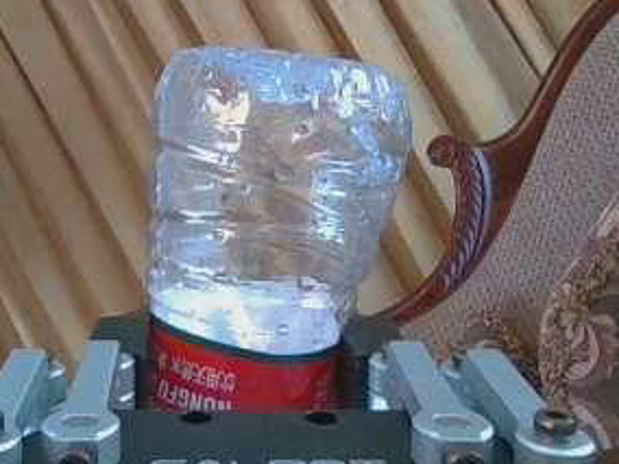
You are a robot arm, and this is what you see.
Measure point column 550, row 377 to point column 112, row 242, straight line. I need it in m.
That's roughly 1.414 metres.
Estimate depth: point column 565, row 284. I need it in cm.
Roughly 151.4 centimetres from the viewpoint.
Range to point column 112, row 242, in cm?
Looks like 248.8 centimetres.
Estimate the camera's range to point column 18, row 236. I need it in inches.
Somewhere near 99.9 inches.
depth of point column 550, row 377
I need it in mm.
It's about 1475 millimetres away.
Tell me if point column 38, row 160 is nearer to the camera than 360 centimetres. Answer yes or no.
yes
